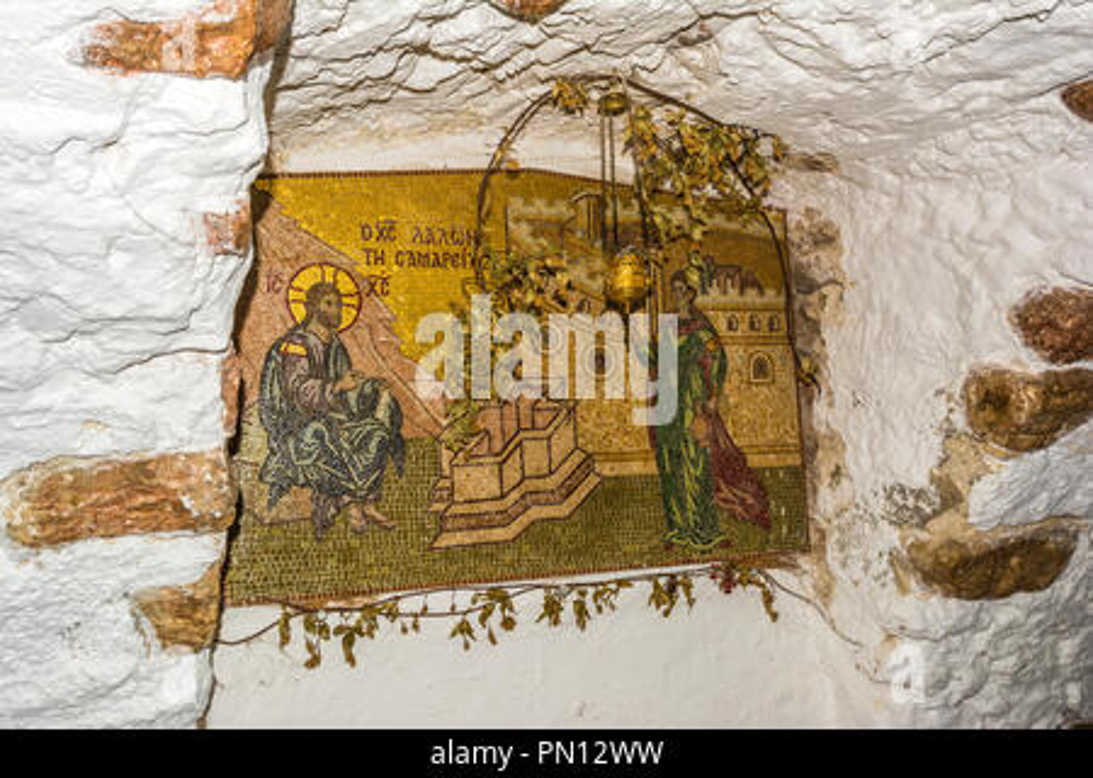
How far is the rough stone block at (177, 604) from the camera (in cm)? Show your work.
Endpoints: (211, 565), (211, 646)
True span ≈ 18.6 cm
Apparent span = 646 - 565 = 81 px
Focal length ≈ 840 px
Distance = focal length × true span / apparent span = 840 × 18.6 / 81 = 192.9 cm
